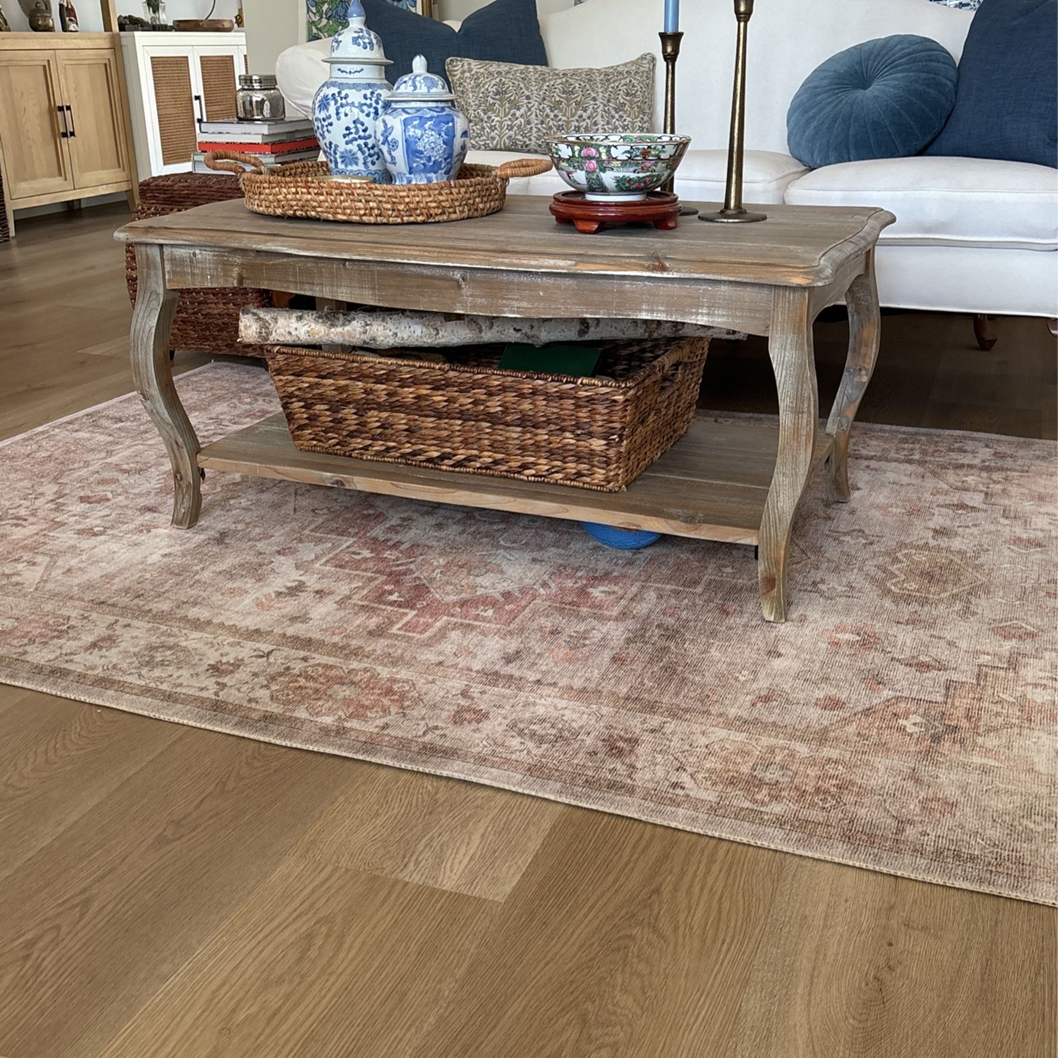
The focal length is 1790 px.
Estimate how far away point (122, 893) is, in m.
2.155
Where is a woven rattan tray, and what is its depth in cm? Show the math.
Location: (370, 196)
Edges: (209, 164), (545, 171)
Size in the image = sqrt((545 - 209)^2 + (171 - 164)^2) = 336 px
Actual size: about 52.8 cm
Distance from the camera = focal length * actual size / size in the image = 1790 * 52.8 / 336 = 281.3 cm
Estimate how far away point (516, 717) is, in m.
2.426
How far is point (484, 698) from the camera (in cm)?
246.7
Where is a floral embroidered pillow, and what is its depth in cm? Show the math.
Location: (550, 101)
Edges: (457, 105), (652, 98)
Size in the image = sqrt((652 - 457)^2 + (105 - 98)^2) = 195 px
Actual size: about 44.2 cm
Distance from the camera = focal length * actual size / size in the image = 1790 * 44.2 / 195 = 405.7 cm
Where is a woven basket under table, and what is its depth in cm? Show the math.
Location: (493, 410)
Edges: (284, 404), (693, 414)
Size in the image = sqrt((693 - 284)^2 + (414 - 404)^2) = 409 px
Actual size: about 65.6 cm
Distance from the camera = focal length * actual size / size in the image = 1790 * 65.6 / 409 = 287.1 cm
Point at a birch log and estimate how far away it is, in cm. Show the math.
Location: (442, 329)
Edges: (239, 325), (730, 333)
Size in the image = sqrt((730 - 239)^2 + (333 - 325)^2) = 491 px
Actual size: about 80.3 cm
Distance from the camera = focal length * actual size / size in the image = 1790 * 80.3 / 491 = 292.7 cm
